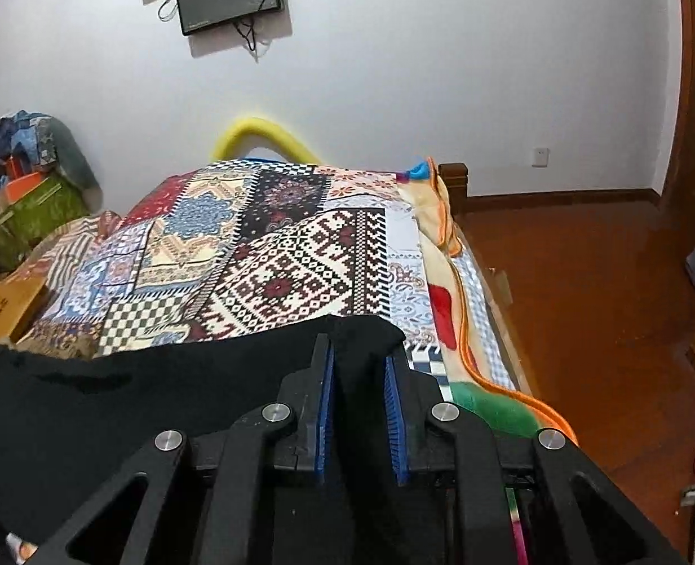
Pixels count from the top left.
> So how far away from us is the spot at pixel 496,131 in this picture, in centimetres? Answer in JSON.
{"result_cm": 136}
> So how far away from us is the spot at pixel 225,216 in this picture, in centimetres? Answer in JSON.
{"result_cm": 59}
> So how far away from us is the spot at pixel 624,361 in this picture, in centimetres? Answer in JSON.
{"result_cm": 83}
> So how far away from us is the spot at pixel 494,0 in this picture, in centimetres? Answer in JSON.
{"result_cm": 97}
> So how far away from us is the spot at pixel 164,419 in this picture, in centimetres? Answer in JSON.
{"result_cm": 16}
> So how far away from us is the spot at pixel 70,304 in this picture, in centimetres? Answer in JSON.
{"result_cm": 50}
